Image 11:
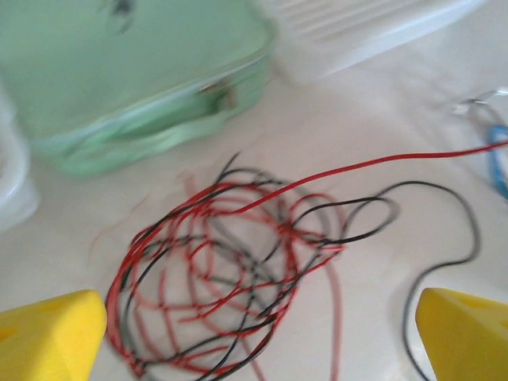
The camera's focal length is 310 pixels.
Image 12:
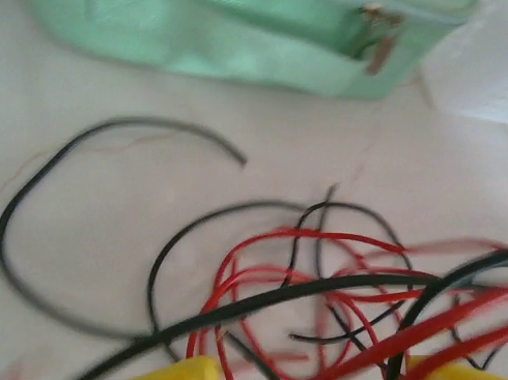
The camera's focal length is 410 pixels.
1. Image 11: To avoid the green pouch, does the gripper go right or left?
right
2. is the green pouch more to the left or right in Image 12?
right
